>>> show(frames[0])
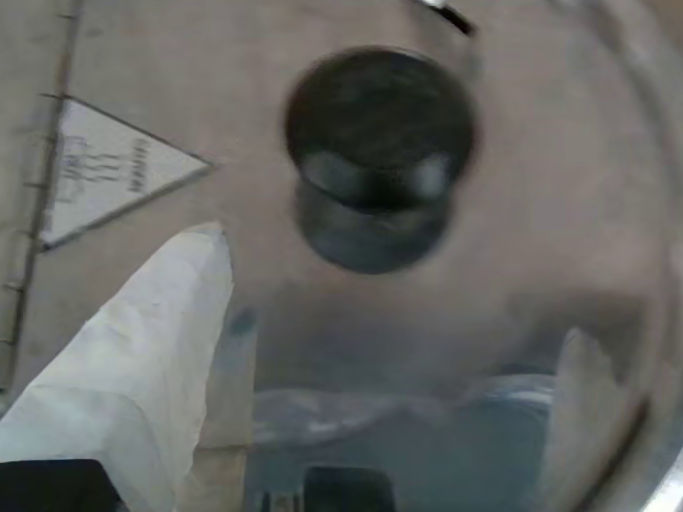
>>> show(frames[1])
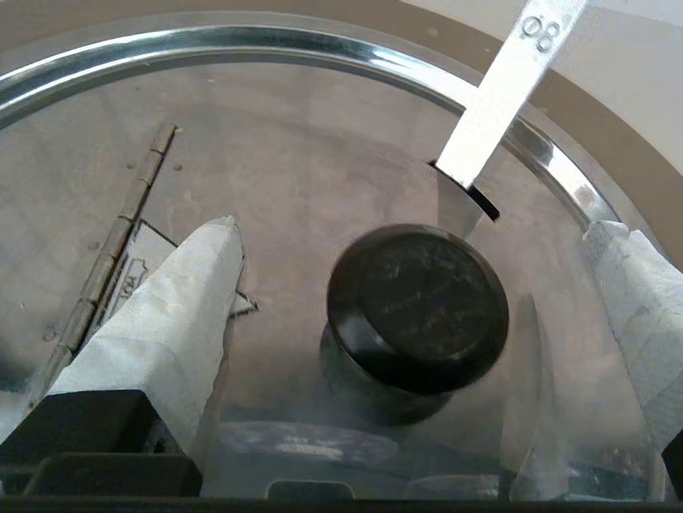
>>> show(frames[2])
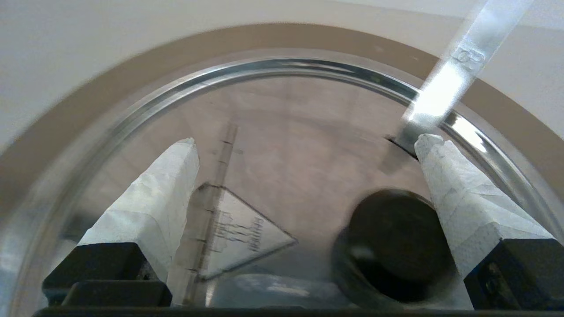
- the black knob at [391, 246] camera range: 10cm
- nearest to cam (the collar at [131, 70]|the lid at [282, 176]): the lid
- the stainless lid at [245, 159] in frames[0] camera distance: 16cm
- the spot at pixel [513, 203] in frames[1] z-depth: 16cm
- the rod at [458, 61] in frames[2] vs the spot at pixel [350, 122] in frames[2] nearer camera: the rod at [458, 61] in frames[2]
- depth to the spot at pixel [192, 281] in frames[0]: 8cm
